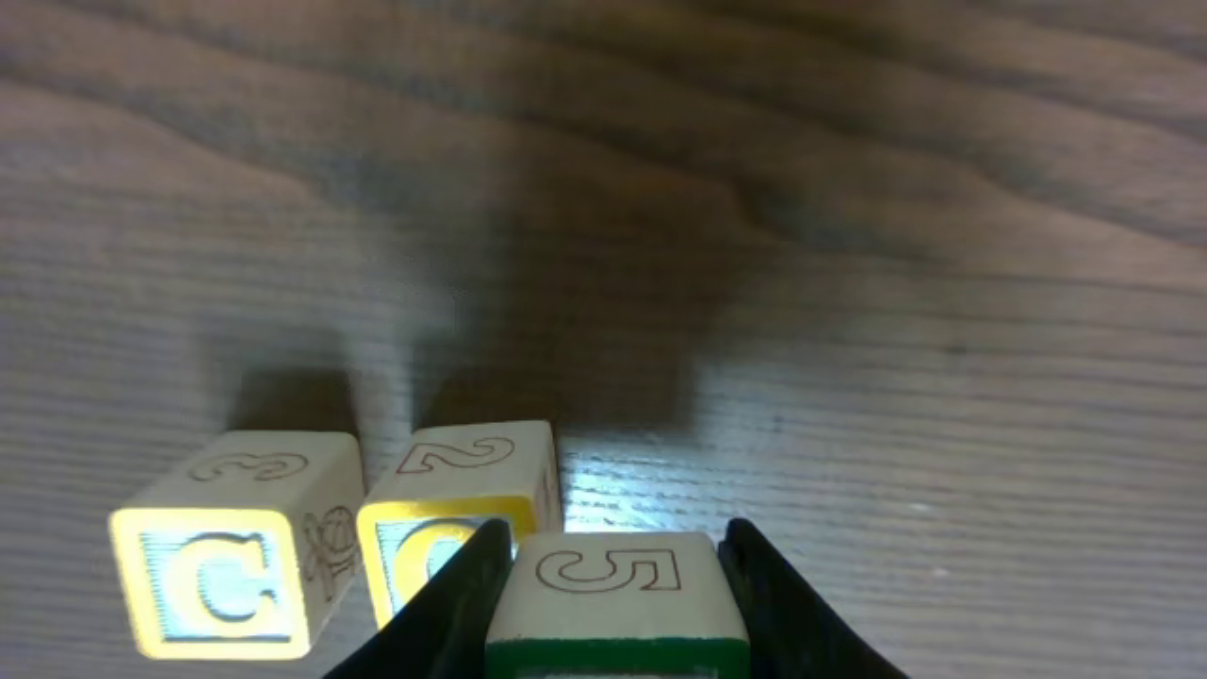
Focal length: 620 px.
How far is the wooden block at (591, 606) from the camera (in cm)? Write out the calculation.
Actual size ≈ 2.9 cm
Opposite edges: (498, 606), (736, 606)
Size in pixels = 736 − 498 = 238 px
Depth = focal length × actual size ÷ size in pixels = 620 × 2.9 ÷ 238 = 7.6 cm
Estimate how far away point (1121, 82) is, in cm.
10.9
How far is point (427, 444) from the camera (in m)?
0.118
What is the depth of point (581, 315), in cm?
12.1
